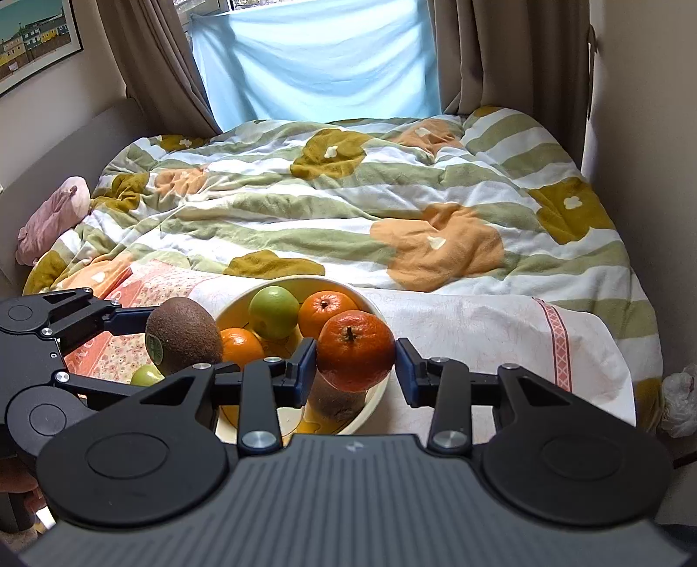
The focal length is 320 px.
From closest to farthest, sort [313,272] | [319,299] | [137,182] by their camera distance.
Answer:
[319,299] → [313,272] → [137,182]

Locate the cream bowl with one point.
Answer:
(377,395)

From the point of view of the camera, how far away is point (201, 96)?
4.376 ft

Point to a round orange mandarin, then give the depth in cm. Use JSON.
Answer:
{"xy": [355, 350], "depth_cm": 12.4}

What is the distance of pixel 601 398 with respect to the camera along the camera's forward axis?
21.4 centimetres

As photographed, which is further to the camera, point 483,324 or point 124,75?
point 124,75

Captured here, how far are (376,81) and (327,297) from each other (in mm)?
1291

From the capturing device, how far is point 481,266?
602 mm

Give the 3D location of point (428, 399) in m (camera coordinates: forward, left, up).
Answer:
(0.095, -0.024, -0.042)

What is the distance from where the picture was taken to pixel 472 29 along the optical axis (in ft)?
2.60

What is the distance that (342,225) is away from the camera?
73.0 cm

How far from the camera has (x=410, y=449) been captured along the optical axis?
55 mm

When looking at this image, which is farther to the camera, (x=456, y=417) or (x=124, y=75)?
(x=124, y=75)

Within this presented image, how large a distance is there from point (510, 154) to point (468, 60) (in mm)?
362

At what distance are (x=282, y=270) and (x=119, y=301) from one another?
342 mm

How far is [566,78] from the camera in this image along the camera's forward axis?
86.7cm

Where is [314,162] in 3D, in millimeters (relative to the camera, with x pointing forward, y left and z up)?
(953, 116, 322)

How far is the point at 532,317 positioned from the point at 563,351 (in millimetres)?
53

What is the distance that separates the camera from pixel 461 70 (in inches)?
35.78
